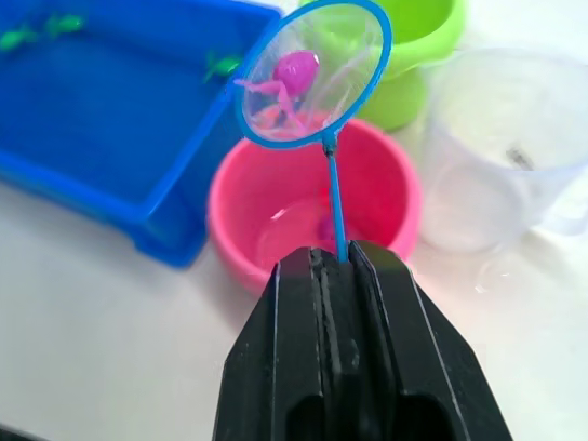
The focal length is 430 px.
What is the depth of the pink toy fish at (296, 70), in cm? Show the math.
True size ≈ 2.5 cm
Opposite edges: (277, 97), (311, 51)
Apparent size = sqrt((311 - 277)^2 + (97 - 51)^2) = 57 px
Distance = focal length * true size / apparent size = 430 * 2.5 / 57 = 18.9 cm
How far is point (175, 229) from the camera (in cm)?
26.8
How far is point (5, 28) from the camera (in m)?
0.384
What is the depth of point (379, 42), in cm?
17.2
